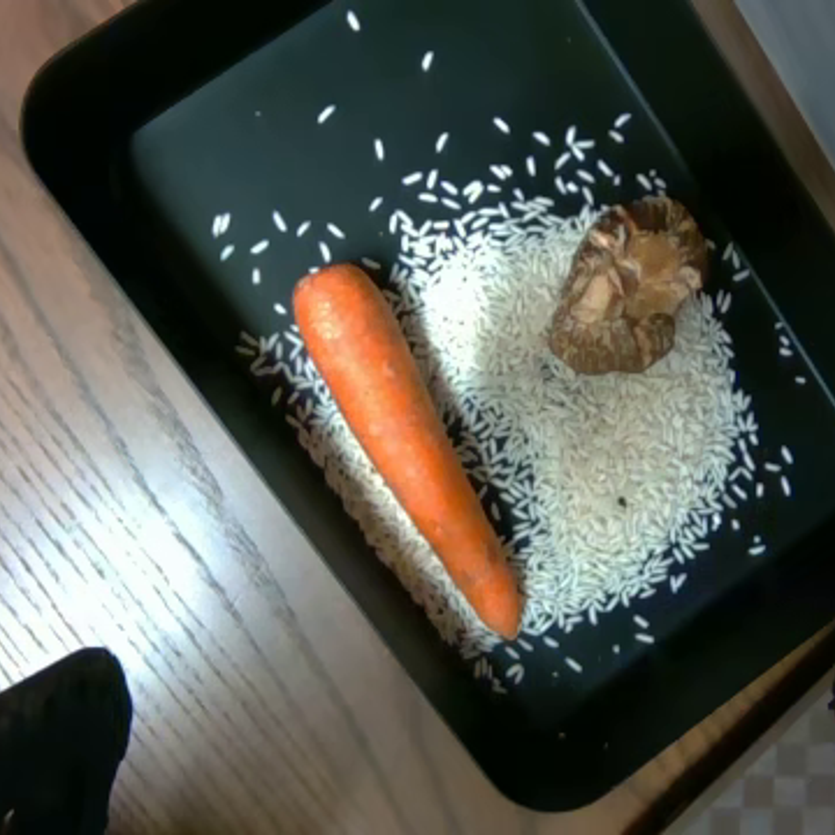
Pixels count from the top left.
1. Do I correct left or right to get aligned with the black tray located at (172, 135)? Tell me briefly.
Left, I think.
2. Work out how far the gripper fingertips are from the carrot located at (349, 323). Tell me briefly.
approx 149 mm
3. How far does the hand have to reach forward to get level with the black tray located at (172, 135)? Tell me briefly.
Around 189 mm forward.
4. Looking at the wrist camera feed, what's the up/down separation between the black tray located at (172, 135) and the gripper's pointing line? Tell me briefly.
About 48 mm up.
